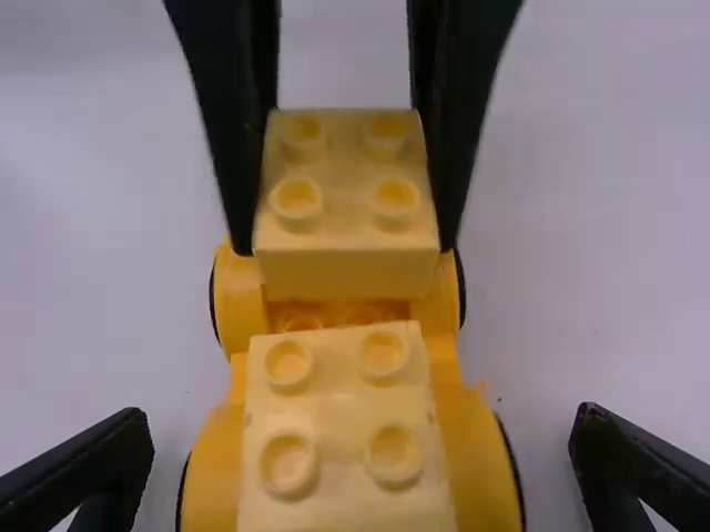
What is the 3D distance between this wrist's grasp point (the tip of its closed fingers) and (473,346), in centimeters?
4.3

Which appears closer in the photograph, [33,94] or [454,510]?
[454,510]

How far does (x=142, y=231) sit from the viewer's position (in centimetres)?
15.6

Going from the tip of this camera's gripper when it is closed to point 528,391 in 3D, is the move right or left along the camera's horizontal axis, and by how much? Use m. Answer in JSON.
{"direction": "right", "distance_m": 0.044}

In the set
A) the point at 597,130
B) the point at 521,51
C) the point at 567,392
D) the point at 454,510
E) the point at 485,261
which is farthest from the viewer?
the point at 521,51

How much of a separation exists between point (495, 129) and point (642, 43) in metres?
0.102

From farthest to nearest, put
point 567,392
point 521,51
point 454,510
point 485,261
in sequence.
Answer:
point 521,51, point 485,261, point 567,392, point 454,510

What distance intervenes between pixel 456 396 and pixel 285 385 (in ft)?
0.102

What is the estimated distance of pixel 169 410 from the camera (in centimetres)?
11.5

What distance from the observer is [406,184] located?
0.268 feet

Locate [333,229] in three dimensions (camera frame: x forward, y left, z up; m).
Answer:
(0.078, 0.004, 0.007)

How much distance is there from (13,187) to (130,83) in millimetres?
79

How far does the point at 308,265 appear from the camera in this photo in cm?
7.9

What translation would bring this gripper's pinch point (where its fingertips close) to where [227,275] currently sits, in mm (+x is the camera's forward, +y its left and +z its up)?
(0, 29, 34)

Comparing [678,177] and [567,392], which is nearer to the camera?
[567,392]

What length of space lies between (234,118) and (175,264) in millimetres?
88

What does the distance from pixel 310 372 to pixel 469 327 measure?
6.4 centimetres

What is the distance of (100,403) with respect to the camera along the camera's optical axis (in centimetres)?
11.8

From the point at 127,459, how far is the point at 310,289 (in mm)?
50

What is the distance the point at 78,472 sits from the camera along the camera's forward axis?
0.072 meters

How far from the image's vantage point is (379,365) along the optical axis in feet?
0.252

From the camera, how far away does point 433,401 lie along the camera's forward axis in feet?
0.239

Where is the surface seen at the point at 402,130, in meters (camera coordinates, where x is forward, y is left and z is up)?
(0.088, -0.009, 0.029)

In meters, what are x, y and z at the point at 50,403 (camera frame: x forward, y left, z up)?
(0.119, 0.084, -0.037)

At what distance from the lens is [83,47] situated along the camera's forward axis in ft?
0.807

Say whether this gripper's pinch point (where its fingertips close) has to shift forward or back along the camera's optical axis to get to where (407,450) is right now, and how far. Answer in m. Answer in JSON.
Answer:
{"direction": "back", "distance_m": 0.027}

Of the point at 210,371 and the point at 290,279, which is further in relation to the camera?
the point at 210,371
